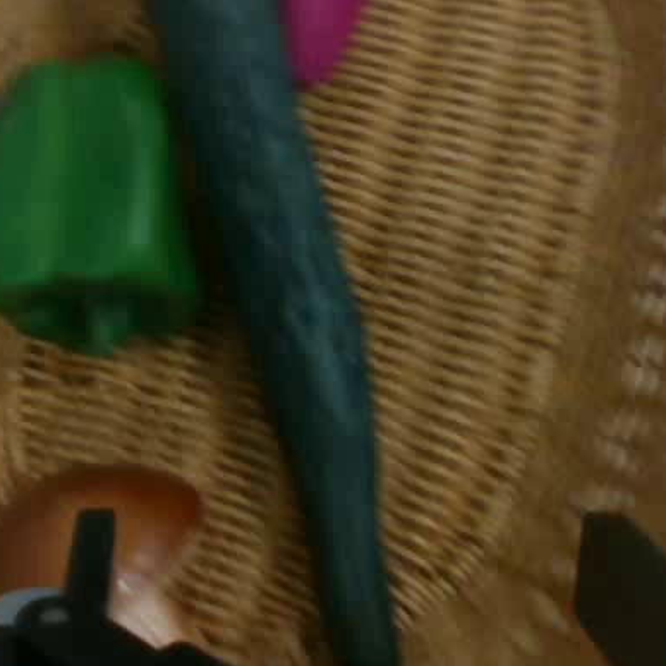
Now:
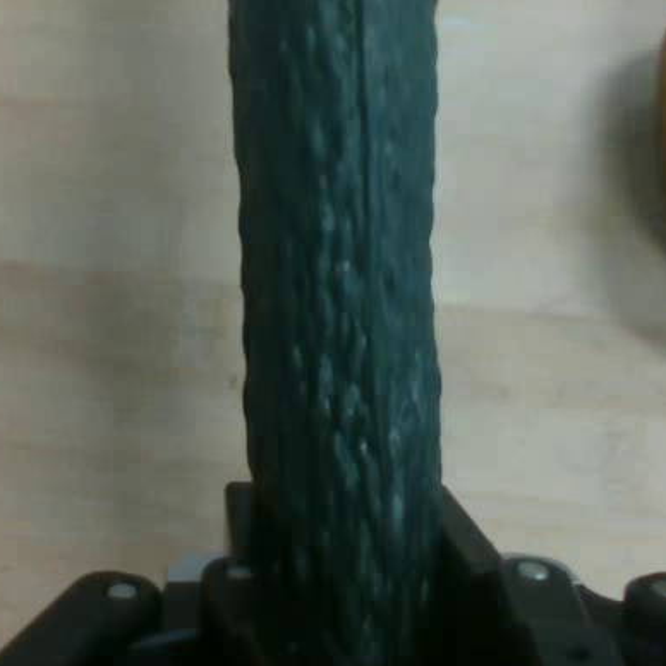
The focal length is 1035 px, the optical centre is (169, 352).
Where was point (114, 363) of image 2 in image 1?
out of view
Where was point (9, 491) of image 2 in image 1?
out of view
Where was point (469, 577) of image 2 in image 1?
on the gripper
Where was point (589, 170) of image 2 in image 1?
out of view
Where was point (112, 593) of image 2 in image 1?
on the gripper
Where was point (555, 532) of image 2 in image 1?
out of view
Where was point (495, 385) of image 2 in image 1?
out of view
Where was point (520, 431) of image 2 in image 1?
out of view
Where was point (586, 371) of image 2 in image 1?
out of view
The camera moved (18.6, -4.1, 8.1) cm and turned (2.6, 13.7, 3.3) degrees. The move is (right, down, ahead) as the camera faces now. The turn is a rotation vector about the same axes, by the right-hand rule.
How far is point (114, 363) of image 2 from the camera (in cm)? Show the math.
In image 1: out of view, so can't triangulate
Depth by eye ≈ 26.0 cm
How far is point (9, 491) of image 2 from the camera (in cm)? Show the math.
In image 1: out of view, so can't triangulate
Depth by eye ≈ 25.3 cm
